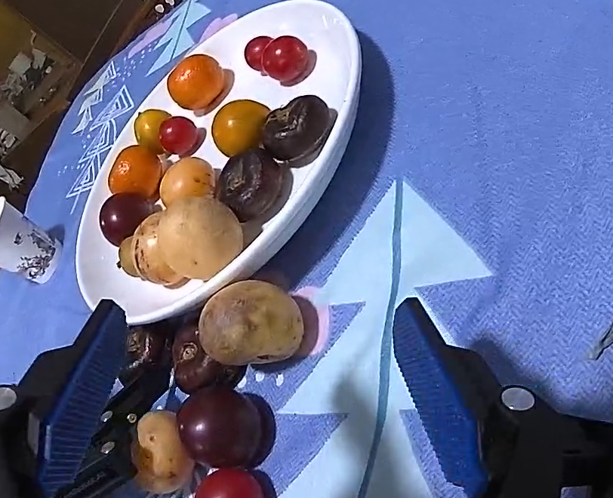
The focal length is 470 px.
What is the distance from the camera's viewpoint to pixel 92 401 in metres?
0.091

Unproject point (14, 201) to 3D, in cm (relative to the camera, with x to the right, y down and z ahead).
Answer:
(-106.3, -14.8, 145.6)

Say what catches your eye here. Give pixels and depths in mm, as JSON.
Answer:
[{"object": "tan fruit", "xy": [251, 320], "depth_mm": 192}, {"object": "plum", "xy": [220, 426], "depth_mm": 191}]

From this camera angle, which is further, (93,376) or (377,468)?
(377,468)

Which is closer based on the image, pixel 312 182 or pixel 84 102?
pixel 312 182

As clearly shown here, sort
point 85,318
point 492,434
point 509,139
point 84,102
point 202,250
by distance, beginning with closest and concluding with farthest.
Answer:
1. point 492,434
2. point 509,139
3. point 202,250
4. point 85,318
5. point 84,102

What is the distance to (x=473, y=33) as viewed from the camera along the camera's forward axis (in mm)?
234

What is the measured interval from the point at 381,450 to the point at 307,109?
173 millimetres

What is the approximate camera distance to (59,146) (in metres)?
0.622

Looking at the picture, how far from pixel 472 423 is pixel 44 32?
4.420ft

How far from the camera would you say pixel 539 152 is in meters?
0.185

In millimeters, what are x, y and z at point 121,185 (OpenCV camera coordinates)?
(-138, -45, 328)

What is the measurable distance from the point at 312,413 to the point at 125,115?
1.445ft

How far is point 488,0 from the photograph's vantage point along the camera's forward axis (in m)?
0.236

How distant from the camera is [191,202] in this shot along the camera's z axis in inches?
8.96

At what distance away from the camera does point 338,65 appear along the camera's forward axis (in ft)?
0.872

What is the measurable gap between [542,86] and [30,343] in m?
0.466

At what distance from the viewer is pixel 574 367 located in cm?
14.2
